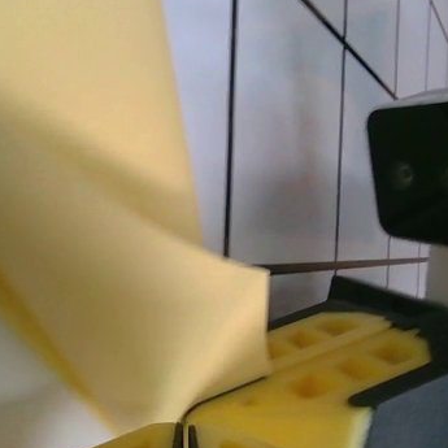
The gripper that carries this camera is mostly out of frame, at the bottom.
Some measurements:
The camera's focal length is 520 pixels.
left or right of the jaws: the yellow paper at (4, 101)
left
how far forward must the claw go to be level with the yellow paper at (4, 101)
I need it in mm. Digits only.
21
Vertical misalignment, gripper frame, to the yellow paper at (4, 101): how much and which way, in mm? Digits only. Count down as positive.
-58
